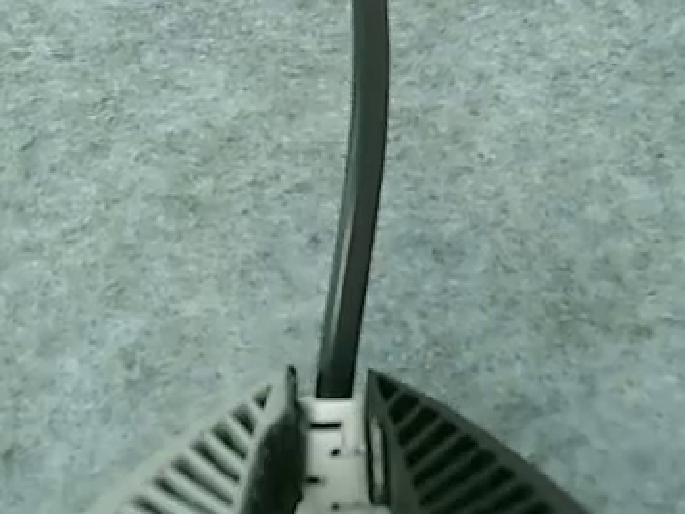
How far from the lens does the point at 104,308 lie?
0.19 meters

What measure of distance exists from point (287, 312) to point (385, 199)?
3.6cm

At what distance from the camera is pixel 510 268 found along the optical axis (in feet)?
0.60

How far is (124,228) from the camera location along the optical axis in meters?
0.20

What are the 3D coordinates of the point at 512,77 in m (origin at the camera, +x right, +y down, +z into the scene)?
(0.042, -0.044, 0.211)

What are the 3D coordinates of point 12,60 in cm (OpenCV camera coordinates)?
(-8.4, -5.0, 22.9)

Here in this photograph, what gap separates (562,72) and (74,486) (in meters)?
0.14

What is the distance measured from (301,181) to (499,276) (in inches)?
2.04

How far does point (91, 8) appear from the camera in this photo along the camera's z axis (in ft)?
0.77

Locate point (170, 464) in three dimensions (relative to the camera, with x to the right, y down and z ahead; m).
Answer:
(-0.021, 0.026, 0.110)

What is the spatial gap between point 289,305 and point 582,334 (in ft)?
0.20

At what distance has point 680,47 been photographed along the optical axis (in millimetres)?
211

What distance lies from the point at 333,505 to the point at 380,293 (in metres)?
0.07

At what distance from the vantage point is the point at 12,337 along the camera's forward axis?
188 millimetres

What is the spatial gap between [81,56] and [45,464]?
0.11 meters

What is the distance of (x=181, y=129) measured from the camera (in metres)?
0.21

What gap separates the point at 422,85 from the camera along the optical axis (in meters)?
0.21

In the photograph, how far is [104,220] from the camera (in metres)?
0.20
